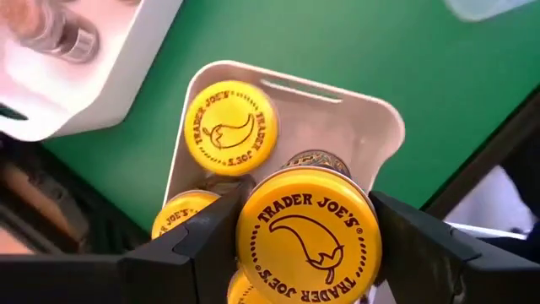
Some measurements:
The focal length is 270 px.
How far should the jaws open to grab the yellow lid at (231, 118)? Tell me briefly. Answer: It measures about 0.048 m.
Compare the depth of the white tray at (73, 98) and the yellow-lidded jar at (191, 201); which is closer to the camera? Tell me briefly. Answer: The yellow-lidded jar, it seems.
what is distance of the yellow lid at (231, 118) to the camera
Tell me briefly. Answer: Approximately 0.136 m.
